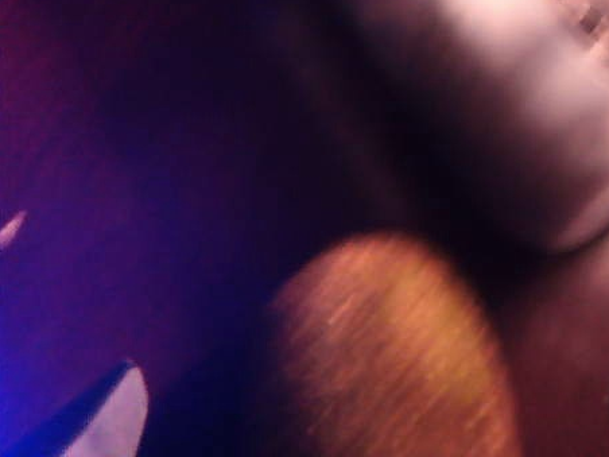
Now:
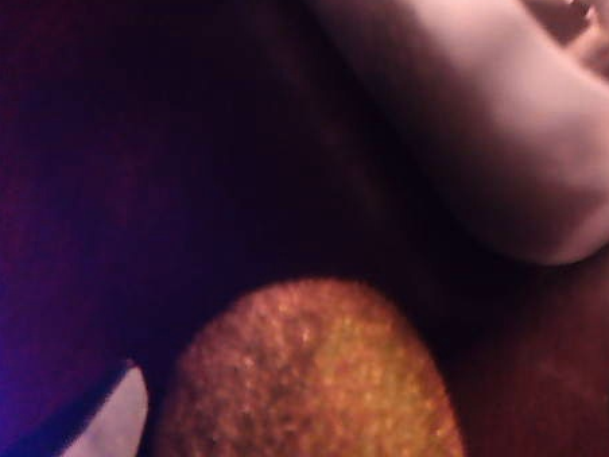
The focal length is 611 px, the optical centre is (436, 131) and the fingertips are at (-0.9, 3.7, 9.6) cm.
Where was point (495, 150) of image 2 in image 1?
[520, 139]
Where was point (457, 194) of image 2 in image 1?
[478, 185]
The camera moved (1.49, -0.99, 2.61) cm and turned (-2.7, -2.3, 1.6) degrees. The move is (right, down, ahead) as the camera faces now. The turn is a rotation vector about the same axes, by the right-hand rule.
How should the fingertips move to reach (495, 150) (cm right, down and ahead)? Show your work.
Match in image 1: (520, 139)
Lens distortion: small
With the camera's turn undone = (520, 139) rotated by (2.7, 2.3, -1.6) degrees = (545, 107)
Shift in x = 545 - 495 = 50 px
Pixels from centre = 545 - 436 = 109 px
Depth = (focal length * move right - pixels from centre * move ahead) / shift = (611 * 1.49 - 109 * 2.61) / 50 = (910.39 - 284.49) / 50 = 625.9 / 50 = 12.5 cm
Right of the camera = (x - centre x) * depth / focal length = (495 - 436) * 12.5 / 611 = 1.2 cm
Down from the camera = (y - centre y) * depth / focal length = (150 - 131) * 12.5 / 611 = 0.4 cm
From the fingertips = (right, down, depth) - fingertips = (1.2, 0.4, 12.5) - (-0.9, 3.7, 9.6) = (2.1, -3.3, 2.9) cm
Is that point where the fingertips would close? no
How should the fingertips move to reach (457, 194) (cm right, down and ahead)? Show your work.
Match in image 1: (478, 185)
Lens distortion: small
With the camera's turn undone = (478, 185) rotated by (2.7, 2.3, -1.6) degrees = (504, 155)
Shift in x = 504 - 457 = 47 px
Pixels from centre = 504 - 436 = 68 px
Depth = (focal length * move right - pixels from centre * move ahead) / shift = (611 * 1.49 - 68 * 2.61) / 47 = (910.39 - 177.48) / 47 = 732.91 / 47 = 15.6 cm
Right of the camera = (x - centre x) * depth / focal length = (457 - 436) * 15.6 / 611 = 0.5 cm
Down from the camera = (y - centre y) * depth / focal length = (194 - 131) * 15.6 / 611 = 1.6 cm
From the fingertips = (right, down, depth) - fingertips = (0.5, 1.6, 15.6) - (-0.9, 3.7, 9.6) = (1.4, -2.1, 6.0) cm
Is that point where the fingertips would close? no
